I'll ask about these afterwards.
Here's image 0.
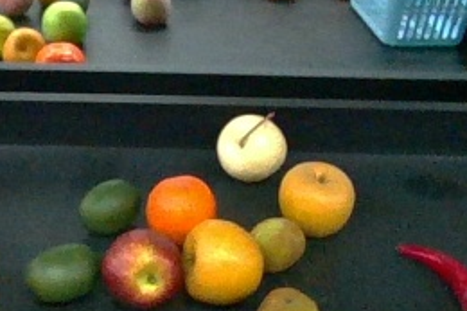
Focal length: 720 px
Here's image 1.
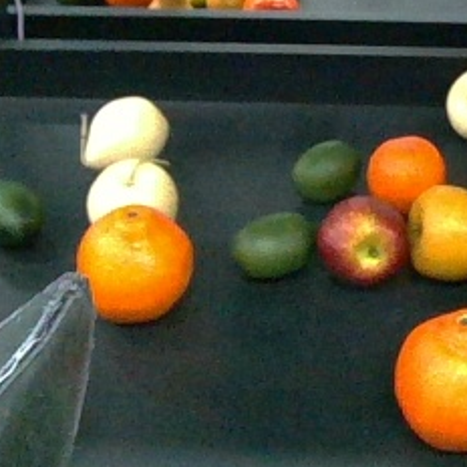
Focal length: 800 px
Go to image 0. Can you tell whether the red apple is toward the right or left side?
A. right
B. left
B
